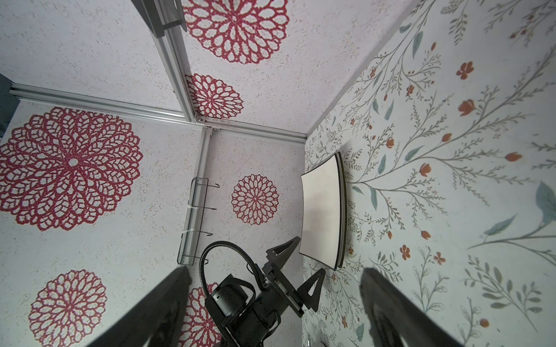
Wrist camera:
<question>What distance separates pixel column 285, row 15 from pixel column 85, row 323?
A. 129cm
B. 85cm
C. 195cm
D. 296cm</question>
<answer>B.</answer>
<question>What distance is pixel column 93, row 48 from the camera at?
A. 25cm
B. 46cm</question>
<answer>B.</answer>
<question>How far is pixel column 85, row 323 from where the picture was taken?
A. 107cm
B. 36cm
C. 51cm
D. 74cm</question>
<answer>C.</answer>
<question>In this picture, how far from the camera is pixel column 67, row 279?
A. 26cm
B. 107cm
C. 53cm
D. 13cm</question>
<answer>C.</answer>
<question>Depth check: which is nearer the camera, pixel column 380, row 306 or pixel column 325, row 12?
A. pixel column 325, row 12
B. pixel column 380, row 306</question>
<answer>B.</answer>
